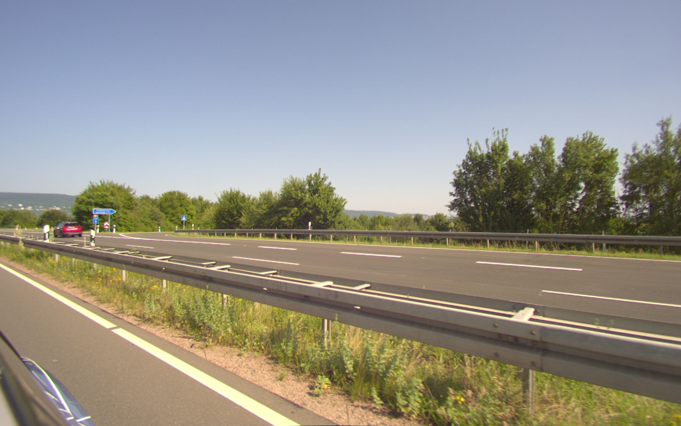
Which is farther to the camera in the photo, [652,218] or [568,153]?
[652,218]

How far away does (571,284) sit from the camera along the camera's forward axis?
7.95 meters

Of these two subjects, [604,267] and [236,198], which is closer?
[604,267]

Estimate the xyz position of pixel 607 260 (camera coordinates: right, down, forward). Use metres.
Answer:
(9.13, 1.57, 11.87)

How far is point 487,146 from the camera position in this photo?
21.3 metres

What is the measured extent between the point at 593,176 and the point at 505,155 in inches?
175

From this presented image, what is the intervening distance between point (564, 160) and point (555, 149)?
731mm

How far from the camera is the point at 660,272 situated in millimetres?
9229

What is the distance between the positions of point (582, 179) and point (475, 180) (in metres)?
5.04

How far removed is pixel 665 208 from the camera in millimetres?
16621

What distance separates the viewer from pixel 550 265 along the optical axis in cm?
1095

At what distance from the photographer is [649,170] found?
17.5 meters

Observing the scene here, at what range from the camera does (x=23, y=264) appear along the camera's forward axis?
1173cm

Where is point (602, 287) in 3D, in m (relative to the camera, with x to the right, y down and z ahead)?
(5.86, 1.61, 7.76)

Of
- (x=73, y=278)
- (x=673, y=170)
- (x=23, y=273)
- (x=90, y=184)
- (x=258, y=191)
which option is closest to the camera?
(x=73, y=278)

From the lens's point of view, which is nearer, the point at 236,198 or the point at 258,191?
the point at 258,191

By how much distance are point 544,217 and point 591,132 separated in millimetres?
4657

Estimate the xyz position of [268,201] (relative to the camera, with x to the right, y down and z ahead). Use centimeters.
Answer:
(-664, -101, 3511)

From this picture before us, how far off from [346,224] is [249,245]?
34.5 feet

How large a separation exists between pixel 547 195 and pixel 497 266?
9.54m

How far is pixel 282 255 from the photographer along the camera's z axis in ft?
50.4

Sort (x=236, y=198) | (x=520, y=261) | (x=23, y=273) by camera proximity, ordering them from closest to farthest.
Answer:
(x=23, y=273) < (x=520, y=261) < (x=236, y=198)

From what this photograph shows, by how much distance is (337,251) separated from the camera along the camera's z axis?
638 inches
